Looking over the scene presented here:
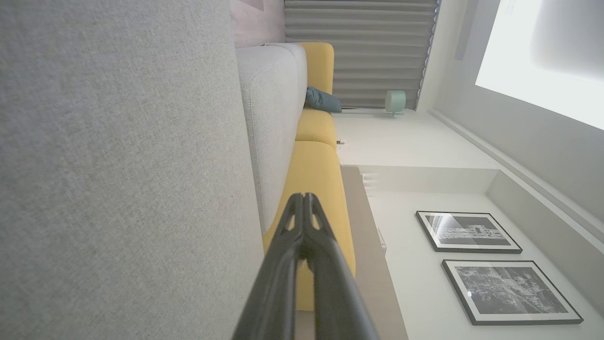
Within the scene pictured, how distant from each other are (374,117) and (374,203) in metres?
1.747

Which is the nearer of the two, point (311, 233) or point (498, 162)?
point (311, 233)

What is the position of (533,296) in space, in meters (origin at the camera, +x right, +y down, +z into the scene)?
(1.317, 0.658, 1.231)

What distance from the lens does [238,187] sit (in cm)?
35.0

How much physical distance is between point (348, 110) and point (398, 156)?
1.624m

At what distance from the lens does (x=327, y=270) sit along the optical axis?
0.223ft

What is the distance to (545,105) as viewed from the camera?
1.796 meters

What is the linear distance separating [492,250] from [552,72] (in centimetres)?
163.9

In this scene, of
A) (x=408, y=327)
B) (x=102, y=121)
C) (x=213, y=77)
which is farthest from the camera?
(x=408, y=327)

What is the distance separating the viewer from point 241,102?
399mm

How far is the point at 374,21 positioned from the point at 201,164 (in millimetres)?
3751

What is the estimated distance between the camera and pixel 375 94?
360.3cm

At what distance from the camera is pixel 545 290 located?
1.256 meters

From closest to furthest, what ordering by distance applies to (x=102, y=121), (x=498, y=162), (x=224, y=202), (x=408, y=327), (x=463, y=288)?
(x=102, y=121) < (x=224, y=202) < (x=408, y=327) < (x=463, y=288) < (x=498, y=162)

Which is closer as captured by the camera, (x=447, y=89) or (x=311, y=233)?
(x=311, y=233)

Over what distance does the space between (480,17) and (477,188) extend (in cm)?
210.4

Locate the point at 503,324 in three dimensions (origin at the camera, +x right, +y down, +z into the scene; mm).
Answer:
(1041, 744, 1127)

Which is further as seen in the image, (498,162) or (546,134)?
(498,162)

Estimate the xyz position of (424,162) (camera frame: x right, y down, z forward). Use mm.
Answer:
(1146, -169, 2135)

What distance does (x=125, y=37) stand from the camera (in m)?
0.144

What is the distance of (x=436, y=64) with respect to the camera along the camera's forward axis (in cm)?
325.3

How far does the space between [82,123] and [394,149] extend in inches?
99.15

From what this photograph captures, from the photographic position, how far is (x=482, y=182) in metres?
2.099
